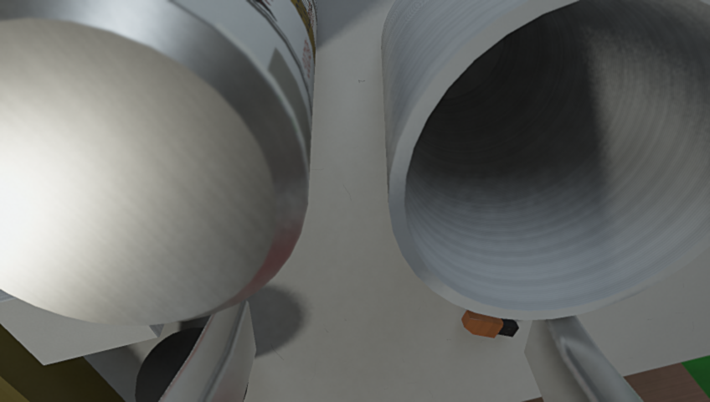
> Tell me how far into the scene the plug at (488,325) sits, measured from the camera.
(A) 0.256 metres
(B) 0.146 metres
A
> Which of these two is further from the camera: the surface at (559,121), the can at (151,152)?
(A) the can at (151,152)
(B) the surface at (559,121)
B
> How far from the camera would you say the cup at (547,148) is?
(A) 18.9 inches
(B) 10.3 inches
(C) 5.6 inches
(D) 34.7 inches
C
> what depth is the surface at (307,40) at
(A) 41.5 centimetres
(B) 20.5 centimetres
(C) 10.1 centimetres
C
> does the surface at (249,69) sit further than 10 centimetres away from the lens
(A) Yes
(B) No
B
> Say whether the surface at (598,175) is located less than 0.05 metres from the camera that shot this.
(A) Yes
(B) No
B
